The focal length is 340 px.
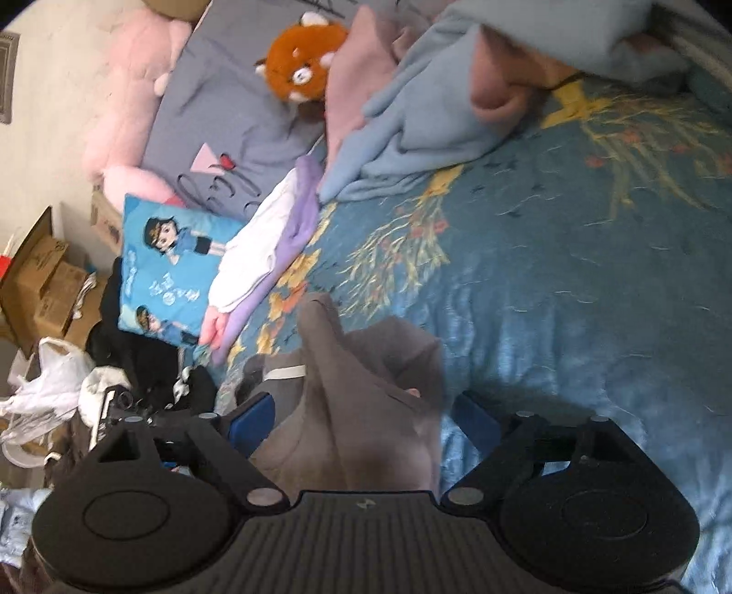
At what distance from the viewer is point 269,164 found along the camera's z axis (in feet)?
2.21

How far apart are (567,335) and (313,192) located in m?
0.42

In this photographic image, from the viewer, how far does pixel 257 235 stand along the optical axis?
1.614ft

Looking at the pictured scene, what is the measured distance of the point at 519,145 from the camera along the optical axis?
0.598 feet

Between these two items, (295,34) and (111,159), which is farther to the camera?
(111,159)

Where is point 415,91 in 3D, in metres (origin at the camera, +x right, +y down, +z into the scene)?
(0.033, -0.160, 0.199)

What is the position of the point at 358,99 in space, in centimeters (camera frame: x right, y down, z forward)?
(-1.3, -30.1, 39.8)

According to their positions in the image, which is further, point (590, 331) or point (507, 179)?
point (507, 179)

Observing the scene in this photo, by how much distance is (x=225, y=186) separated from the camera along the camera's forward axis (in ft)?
2.46

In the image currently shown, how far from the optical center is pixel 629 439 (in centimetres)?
6.6

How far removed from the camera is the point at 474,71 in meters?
0.15

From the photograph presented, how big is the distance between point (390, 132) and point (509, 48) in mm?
143

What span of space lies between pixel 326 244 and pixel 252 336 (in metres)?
0.19

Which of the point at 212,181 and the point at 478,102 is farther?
the point at 212,181

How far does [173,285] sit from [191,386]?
0.26 m

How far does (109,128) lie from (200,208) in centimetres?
38.4

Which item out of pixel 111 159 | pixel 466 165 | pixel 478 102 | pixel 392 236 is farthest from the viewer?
pixel 111 159

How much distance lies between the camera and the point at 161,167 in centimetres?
73.9

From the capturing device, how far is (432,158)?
8.91 inches

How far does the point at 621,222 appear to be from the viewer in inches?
4.46

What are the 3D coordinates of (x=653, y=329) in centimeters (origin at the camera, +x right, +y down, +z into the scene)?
(10.4, 0.4, 9.1)

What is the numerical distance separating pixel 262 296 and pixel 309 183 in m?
0.18

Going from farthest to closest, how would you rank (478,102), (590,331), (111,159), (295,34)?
(111,159) → (295,34) → (478,102) → (590,331)
